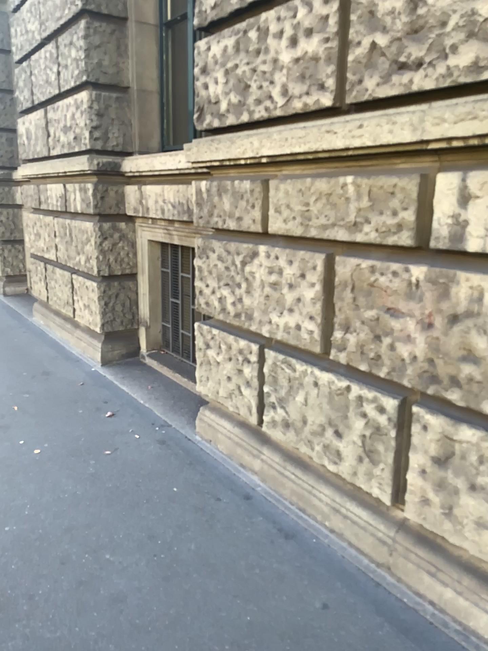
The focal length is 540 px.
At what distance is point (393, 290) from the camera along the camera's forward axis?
1.97 m

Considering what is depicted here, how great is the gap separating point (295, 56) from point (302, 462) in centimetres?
184

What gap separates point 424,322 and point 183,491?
1572mm

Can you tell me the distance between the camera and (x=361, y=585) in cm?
211

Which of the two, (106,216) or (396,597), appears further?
(106,216)

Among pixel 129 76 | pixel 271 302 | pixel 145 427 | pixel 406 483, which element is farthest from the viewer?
pixel 129 76

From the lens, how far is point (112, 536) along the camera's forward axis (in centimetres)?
240

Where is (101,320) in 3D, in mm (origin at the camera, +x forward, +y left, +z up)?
(4680, 1232, -18)

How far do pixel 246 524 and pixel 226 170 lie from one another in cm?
178

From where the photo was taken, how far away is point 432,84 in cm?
174

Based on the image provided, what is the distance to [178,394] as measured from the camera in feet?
13.2

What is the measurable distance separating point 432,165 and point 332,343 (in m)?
0.83

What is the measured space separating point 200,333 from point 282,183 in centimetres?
109

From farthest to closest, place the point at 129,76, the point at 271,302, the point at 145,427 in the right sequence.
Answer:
the point at 129,76, the point at 145,427, the point at 271,302

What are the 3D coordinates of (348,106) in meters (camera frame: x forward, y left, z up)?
(2.04, -0.40, 0.80)

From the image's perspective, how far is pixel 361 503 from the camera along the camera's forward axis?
2.26 metres

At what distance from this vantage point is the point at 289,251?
8.06ft

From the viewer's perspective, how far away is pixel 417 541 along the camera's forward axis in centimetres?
202

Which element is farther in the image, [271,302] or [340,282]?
[271,302]

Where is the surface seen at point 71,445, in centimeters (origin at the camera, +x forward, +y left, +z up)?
(327, 105, -77)

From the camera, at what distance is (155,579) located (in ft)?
7.00

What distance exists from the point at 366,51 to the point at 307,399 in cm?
144
